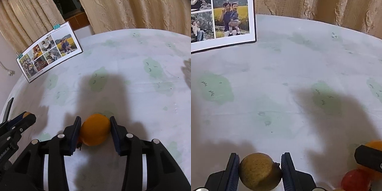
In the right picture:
How wide is the brownish-yellow fruit at pixel (260,176), so I know how far to open the claw in cm? Tell me briefly.
My estimate is 2.8 centimeters.
What's the distance to the tabletop at pixel (232,108) from the camera position in cm? Tell me briefly.
Roughly 21.3 centimeters from the viewpoint.
